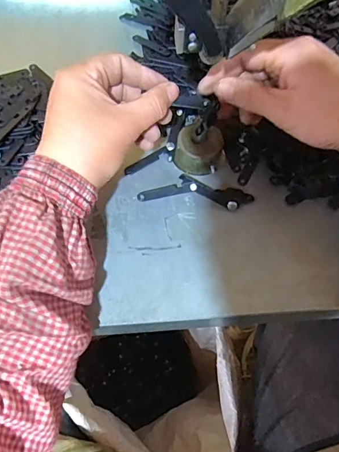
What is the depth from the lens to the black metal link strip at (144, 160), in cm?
36.4
